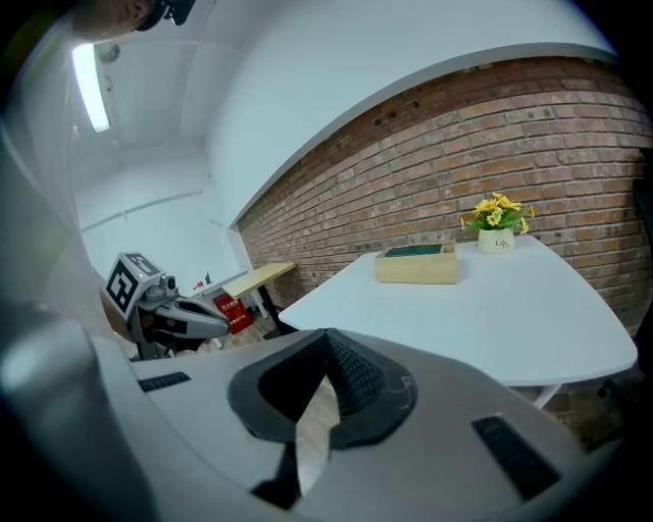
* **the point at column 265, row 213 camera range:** 5 feet
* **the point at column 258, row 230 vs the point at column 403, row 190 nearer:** the point at column 403, row 190
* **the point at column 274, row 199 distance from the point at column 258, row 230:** 2 feet
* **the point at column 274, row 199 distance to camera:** 4 feet
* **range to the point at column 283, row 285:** 6 feet
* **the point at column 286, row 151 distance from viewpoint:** 3 feet
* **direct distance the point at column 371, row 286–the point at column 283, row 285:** 5 feet
